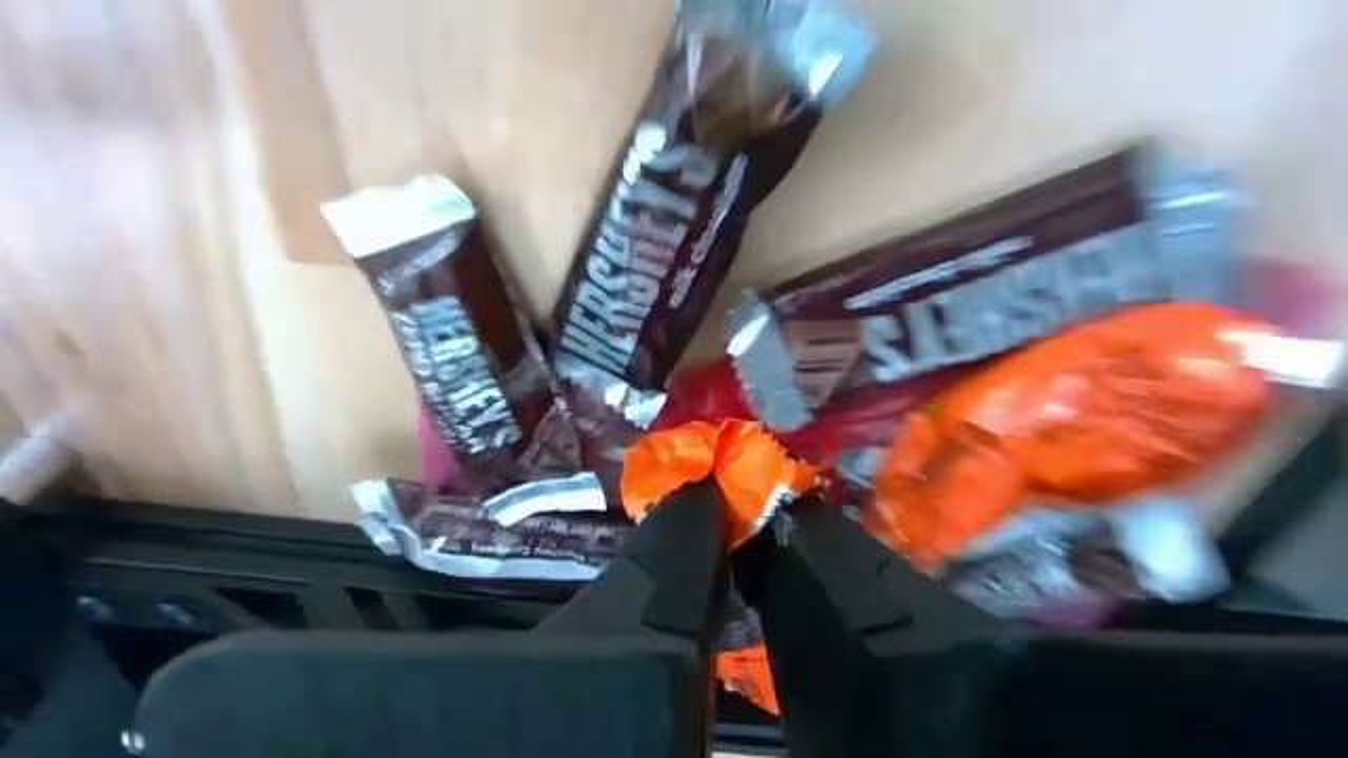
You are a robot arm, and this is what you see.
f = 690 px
Input: Toward the larger orange packet near (1075, 411): must the bright orange foil candy packet near (715, 468) shift left or right in the frame?
Output: right
Input: Check this for me: is the larger orange packet near (1075, 411) narrower than 20 mm? Reply YES or NO.
Output: NO.
